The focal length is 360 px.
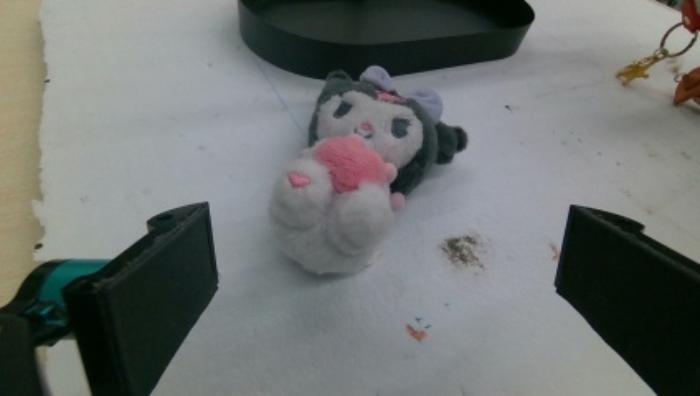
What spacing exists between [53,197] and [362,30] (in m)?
0.27

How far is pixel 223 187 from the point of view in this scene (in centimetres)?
19.1

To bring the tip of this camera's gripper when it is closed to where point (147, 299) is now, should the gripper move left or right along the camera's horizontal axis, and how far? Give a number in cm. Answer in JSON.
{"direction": "left", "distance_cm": 4.6}

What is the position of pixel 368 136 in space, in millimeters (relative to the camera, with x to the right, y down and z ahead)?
(8, -28, 162)

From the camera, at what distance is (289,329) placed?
0.486 ft

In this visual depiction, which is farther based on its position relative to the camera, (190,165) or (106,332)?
(190,165)

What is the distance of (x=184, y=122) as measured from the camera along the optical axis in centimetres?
21.9

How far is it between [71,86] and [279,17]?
0.17m

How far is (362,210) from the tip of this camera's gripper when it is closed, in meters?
0.02

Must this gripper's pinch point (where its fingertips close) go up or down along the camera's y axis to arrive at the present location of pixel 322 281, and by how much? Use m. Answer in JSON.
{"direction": "down", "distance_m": 0.031}

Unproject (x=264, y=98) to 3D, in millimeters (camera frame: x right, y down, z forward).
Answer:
(-59, -69, 246)

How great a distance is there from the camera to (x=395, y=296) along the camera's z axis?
16.6 cm

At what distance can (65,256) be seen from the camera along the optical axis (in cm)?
15.4

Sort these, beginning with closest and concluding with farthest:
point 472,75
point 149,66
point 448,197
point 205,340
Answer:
point 205,340 → point 448,197 → point 149,66 → point 472,75

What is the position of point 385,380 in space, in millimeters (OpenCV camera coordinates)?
(14, 72, 141)

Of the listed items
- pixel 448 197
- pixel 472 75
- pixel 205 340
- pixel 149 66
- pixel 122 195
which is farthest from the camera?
pixel 472 75

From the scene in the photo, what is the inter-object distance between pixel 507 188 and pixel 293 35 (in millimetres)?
177

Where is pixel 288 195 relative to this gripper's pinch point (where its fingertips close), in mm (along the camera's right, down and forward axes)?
(-32, -8, 17)

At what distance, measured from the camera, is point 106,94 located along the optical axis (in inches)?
8.84

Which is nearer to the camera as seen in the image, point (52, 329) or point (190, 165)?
point (52, 329)

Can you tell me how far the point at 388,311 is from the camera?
160 millimetres

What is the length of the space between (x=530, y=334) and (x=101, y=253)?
197mm

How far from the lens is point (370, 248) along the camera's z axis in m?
0.14

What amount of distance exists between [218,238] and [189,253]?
95 mm

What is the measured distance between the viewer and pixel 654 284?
2.68 inches

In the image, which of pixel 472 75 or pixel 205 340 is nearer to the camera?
pixel 205 340

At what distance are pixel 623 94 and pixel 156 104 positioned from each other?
1.314 feet
